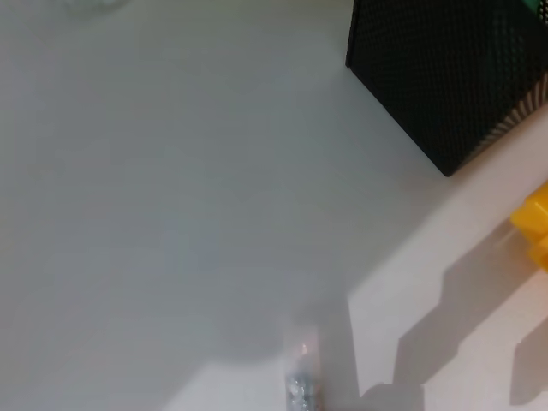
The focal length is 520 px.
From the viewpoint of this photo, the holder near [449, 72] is 17.1 centimeters away.
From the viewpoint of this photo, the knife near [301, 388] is 20.9 centimeters away.
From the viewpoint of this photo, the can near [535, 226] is 17.3 centimeters away.
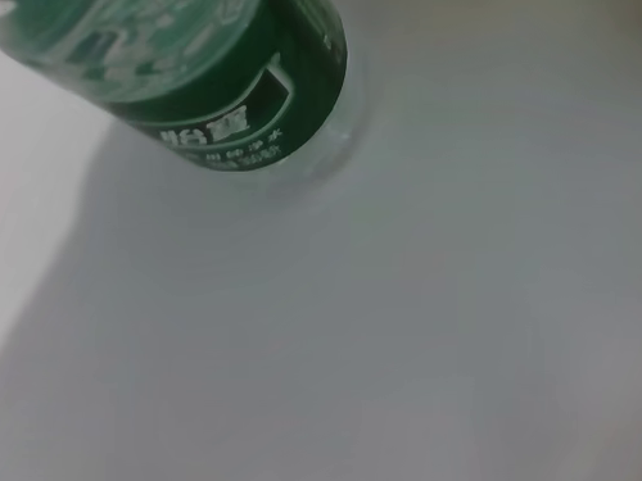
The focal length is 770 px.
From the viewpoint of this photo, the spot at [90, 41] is 14.0 centimeters away.
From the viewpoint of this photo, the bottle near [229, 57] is 15.8 centimeters away.
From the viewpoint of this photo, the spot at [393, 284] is 21.9 centimeters away.
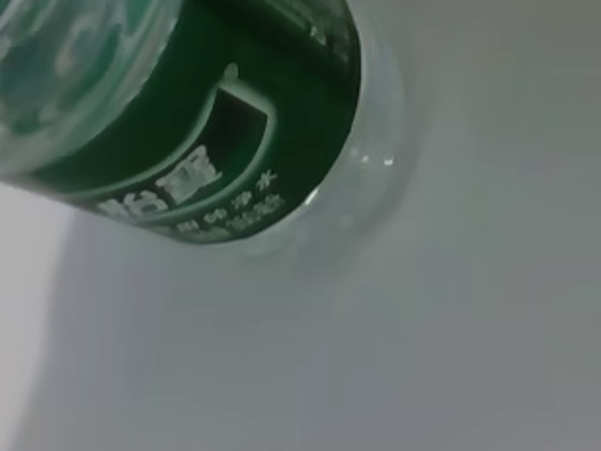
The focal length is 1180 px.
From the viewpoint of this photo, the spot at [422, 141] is 23.8 centimeters away.
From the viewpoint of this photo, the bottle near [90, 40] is 16.2 centimeters away.
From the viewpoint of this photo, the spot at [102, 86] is 16.7 centimeters away.
